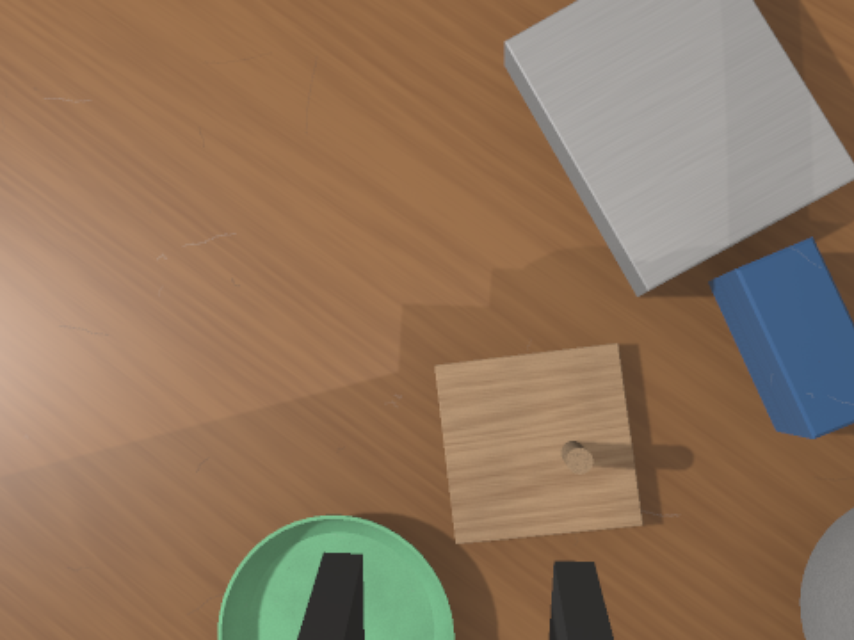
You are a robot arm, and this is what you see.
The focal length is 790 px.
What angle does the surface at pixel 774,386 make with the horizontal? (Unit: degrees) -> 90
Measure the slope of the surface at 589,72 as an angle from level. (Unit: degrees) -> 0
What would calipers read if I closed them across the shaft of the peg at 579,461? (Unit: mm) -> 10
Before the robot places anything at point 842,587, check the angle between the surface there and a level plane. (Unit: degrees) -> 86
